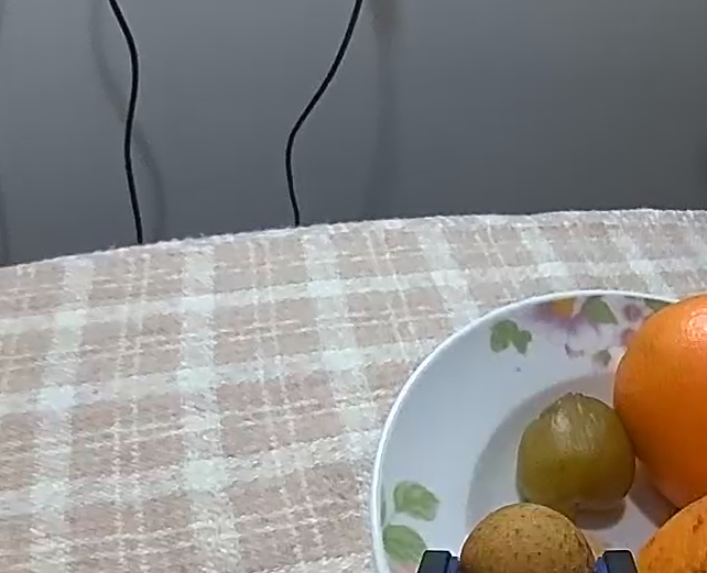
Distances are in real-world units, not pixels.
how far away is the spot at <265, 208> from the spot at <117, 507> Roughly 13.1 in.
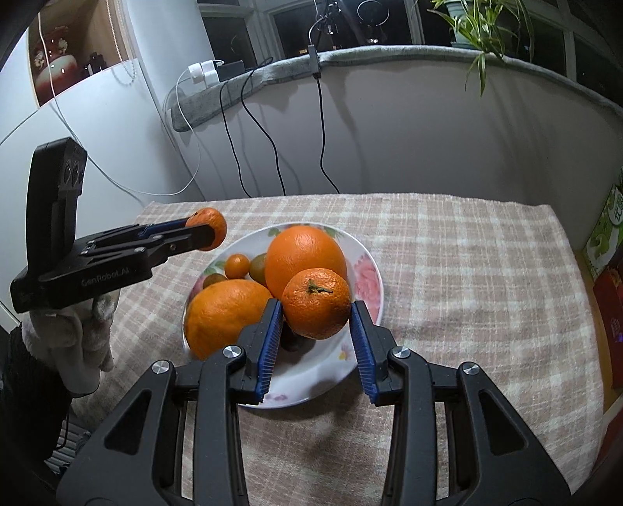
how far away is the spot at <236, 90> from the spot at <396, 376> Roughly 21.0 in.
